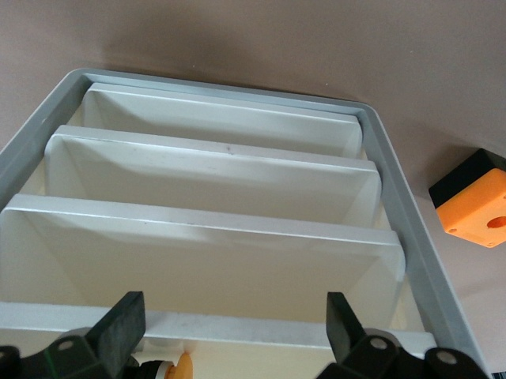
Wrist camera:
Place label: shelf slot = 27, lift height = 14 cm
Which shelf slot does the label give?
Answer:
Slot 27
Left or right of the claw is the drawer near (x=261, y=330)?
Answer:
Right.
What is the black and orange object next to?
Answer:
It is next to the grey-rimmed container, on its right side.
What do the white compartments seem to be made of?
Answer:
They seem to be made of smooth plastic.
how far the point near (x=184, y=368) from gripper fingers
Round it.
Answer:
0.04 meters.
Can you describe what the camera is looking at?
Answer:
The camera looks down at a grey-rimmed container holding a row of white compartments or bins. A black and orange block-like object lies off to the right on a plain brownish surface. Two black gripper fingers reach in from the bottom edge, with a bit of something orange between them.
